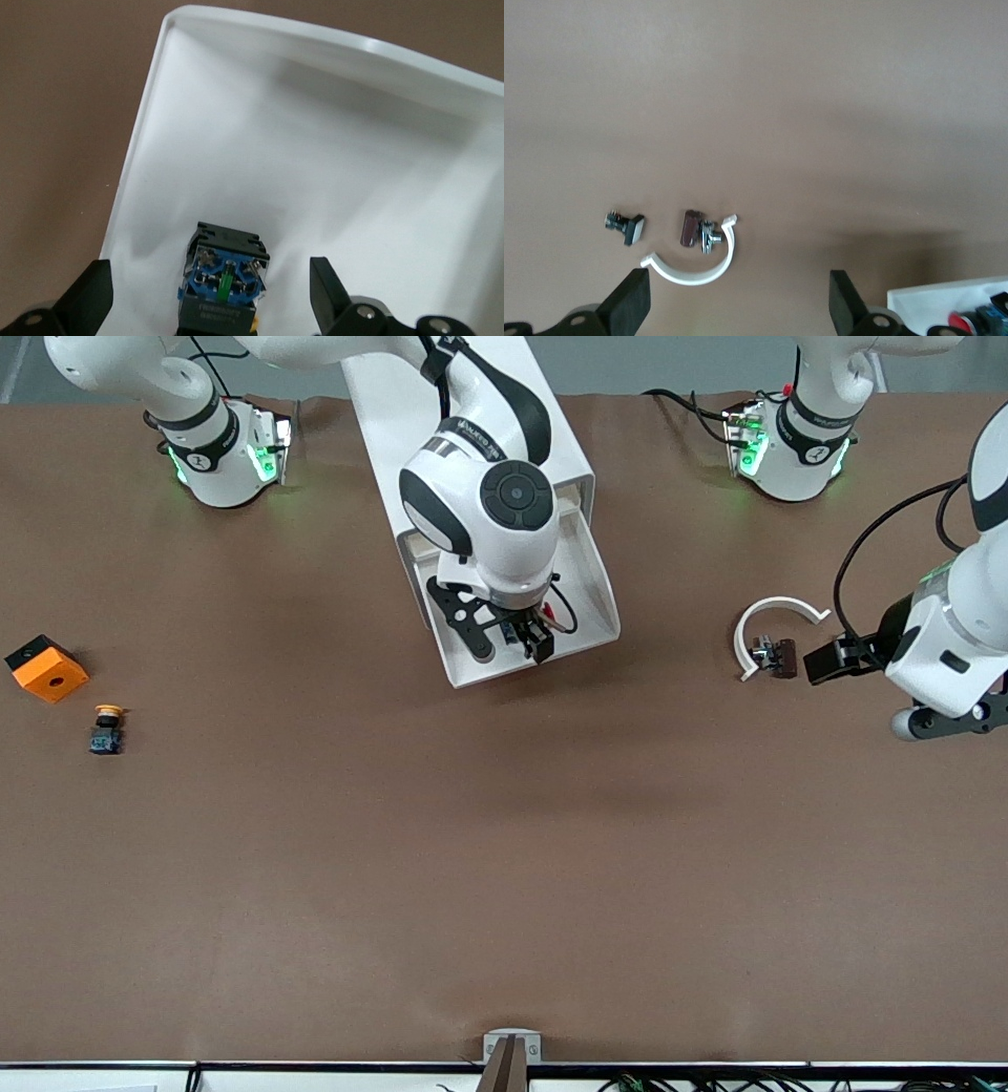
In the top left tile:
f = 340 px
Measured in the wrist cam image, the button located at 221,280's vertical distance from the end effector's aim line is 0.1 centimeters down.
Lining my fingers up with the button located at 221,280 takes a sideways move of 0.6 centimeters to the right.
